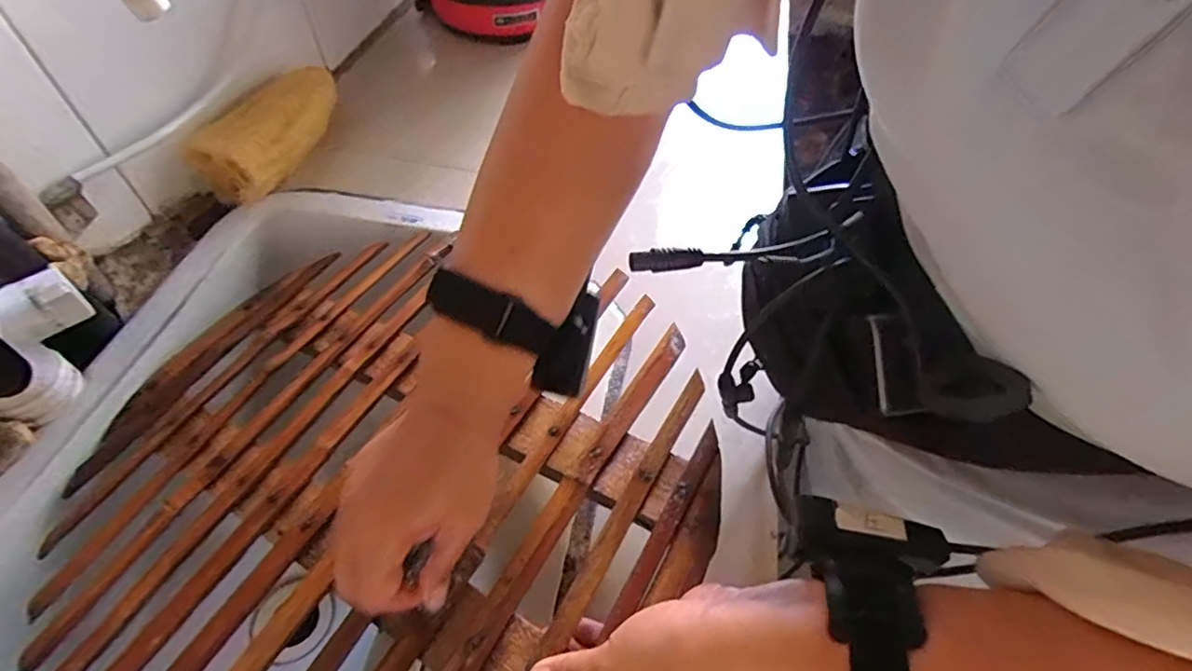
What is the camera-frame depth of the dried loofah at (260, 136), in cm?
62.1
